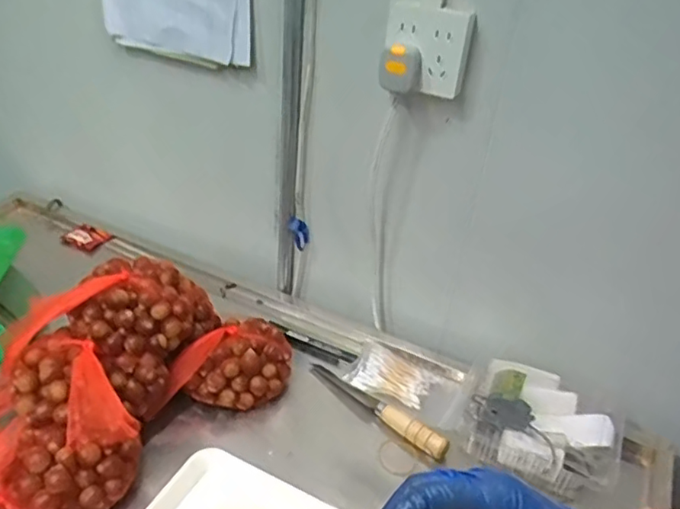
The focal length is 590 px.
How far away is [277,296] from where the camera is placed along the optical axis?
34.19 inches

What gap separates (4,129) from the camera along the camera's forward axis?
0.979 meters

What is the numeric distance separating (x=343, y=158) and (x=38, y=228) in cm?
58.7

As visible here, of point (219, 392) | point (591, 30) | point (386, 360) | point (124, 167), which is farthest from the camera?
point (124, 167)

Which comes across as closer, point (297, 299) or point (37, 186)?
point (297, 299)

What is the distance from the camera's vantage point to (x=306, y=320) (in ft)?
2.792

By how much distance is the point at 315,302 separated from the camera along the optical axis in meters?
0.882

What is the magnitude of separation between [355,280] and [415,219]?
0.488 ft

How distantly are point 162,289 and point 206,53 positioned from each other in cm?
29.3

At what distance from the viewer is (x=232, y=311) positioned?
0.888 m

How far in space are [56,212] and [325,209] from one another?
51.6cm

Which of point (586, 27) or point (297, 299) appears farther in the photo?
point (297, 299)

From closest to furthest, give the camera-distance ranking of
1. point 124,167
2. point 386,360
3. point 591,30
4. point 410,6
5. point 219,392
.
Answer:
point 591,30, point 410,6, point 219,392, point 386,360, point 124,167

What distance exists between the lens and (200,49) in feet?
2.387

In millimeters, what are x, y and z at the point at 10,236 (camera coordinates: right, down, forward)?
(-426, -23, 765)

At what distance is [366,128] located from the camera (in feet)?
2.232

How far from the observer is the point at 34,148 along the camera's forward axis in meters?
0.984

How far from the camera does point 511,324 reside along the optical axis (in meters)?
0.752

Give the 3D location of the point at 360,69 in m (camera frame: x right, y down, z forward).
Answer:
(0.022, -0.198, 0.634)

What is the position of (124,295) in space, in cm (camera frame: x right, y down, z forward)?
(-23.1, 4.4, 63.6)

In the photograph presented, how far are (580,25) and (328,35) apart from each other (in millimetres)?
254

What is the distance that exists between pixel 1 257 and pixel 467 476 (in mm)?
658

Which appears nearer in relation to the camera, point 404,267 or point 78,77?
point 404,267
